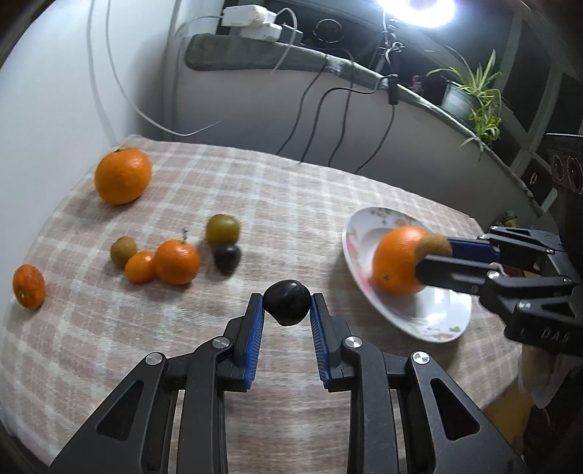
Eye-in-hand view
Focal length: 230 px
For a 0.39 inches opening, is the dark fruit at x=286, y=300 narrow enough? no
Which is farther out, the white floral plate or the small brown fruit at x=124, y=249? white floral plate
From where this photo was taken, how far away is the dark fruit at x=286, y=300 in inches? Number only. 4.4
